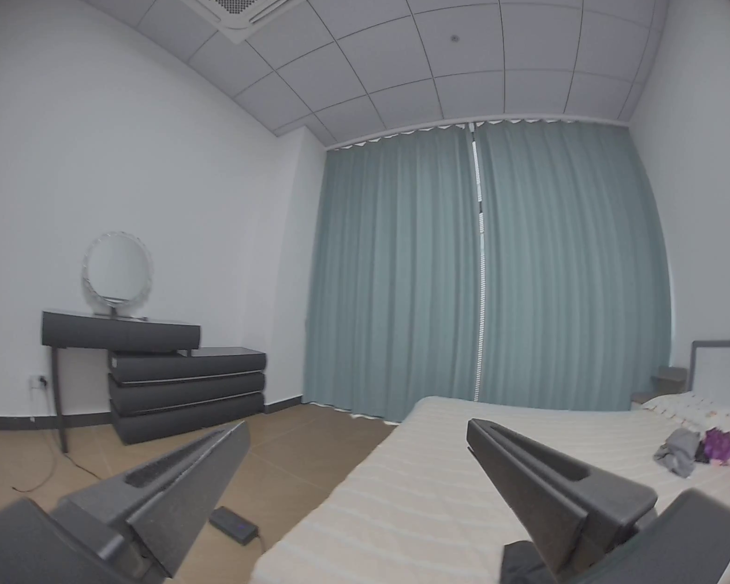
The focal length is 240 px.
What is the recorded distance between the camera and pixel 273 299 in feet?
6.706

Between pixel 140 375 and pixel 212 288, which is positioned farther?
pixel 212 288

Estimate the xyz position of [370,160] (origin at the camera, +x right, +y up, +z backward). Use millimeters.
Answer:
(67, 1429, -2455)

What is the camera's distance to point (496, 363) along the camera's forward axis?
1.640 metres

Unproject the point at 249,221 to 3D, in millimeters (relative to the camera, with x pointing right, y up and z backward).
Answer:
(-1141, 715, -2227)

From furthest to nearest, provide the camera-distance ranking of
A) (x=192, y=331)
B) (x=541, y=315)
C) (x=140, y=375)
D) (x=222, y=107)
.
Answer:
(x=222, y=107)
(x=541, y=315)
(x=192, y=331)
(x=140, y=375)

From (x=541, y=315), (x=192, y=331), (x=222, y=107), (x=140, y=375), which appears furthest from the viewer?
(x=222, y=107)

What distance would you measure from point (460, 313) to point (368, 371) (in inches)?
36.84

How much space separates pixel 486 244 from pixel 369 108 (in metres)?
1.709

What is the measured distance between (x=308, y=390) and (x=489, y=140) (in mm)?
3026

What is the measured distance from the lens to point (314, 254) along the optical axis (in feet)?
8.307

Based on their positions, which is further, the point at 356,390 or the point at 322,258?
the point at 322,258

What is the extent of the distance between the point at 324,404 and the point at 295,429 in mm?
586

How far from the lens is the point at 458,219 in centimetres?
194.9

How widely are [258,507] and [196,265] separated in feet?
5.838

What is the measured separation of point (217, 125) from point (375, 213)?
5.758 feet

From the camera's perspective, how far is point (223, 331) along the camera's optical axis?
196.0 cm

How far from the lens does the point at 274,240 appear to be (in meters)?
2.158

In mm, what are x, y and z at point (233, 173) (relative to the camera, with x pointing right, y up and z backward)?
(-1242, 1148, -2007)

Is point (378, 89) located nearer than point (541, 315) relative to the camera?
No

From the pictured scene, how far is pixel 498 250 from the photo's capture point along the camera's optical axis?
1.769 meters

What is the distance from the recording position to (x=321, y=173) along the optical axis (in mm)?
2620

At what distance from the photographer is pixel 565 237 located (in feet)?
5.120
